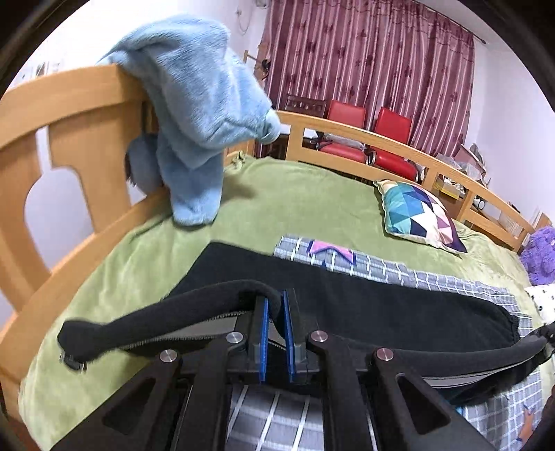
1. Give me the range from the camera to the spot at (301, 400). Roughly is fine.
Estimated at 22 centimetres.
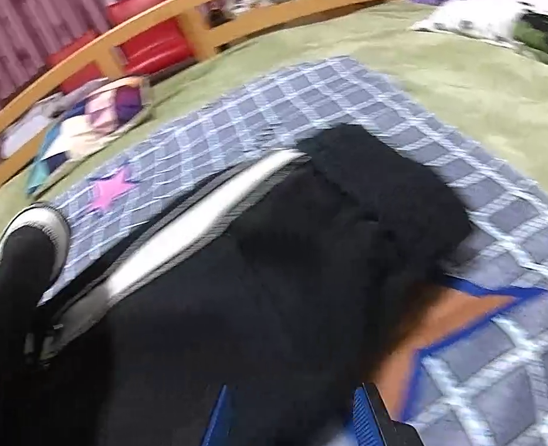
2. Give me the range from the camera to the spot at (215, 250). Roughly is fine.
Estimated at 25 centimetres.
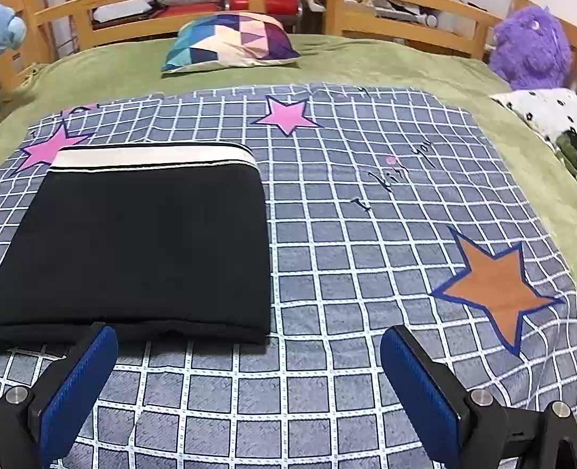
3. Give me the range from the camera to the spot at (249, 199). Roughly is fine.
Estimated at 34 centimetres.
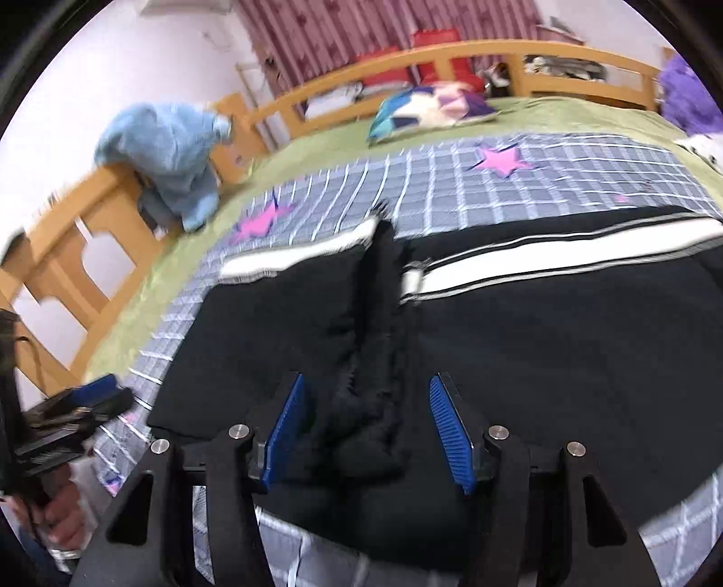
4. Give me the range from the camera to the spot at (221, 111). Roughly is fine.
Estimated at 84 centimetres.
